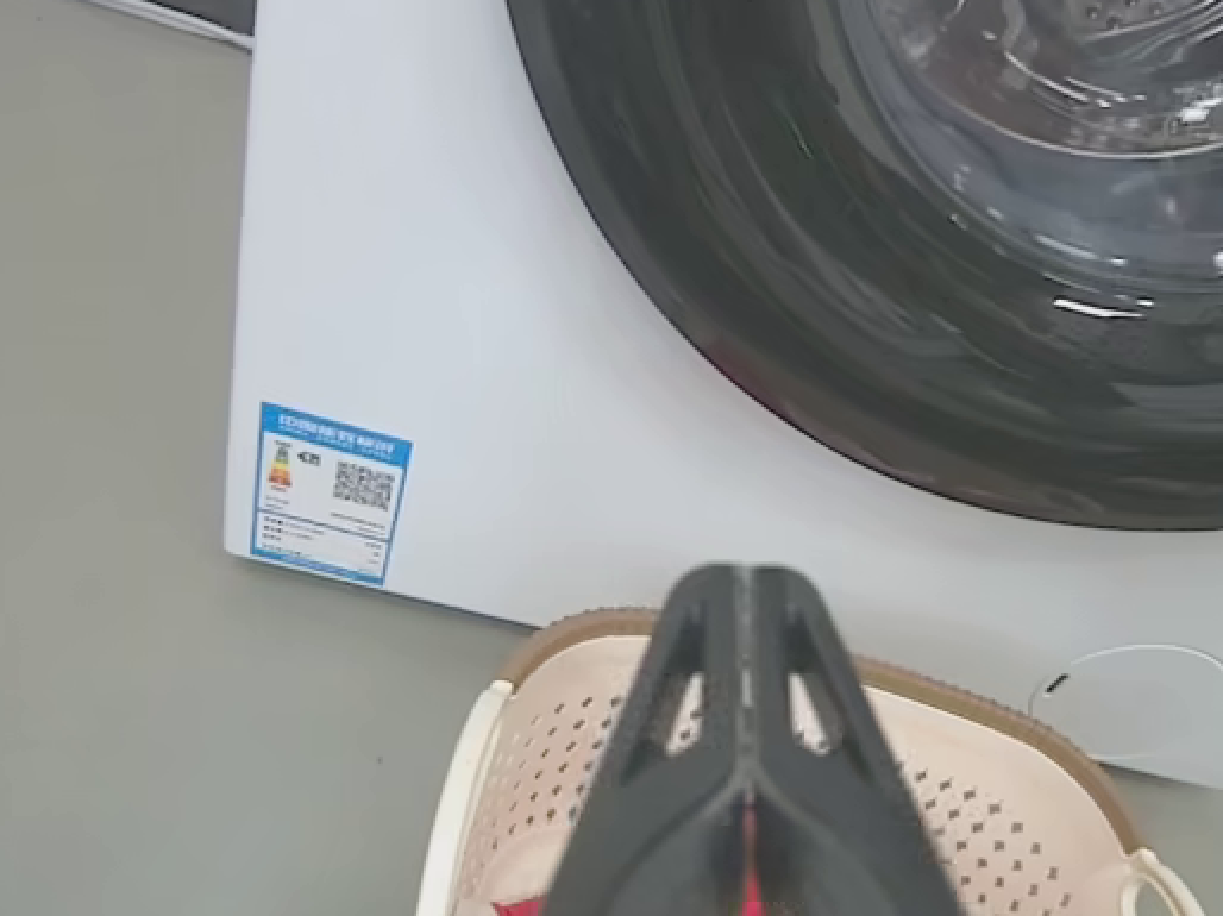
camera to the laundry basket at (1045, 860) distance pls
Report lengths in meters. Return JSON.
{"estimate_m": 0.541}
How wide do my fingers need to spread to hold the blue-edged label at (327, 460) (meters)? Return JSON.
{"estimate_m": 0.068}
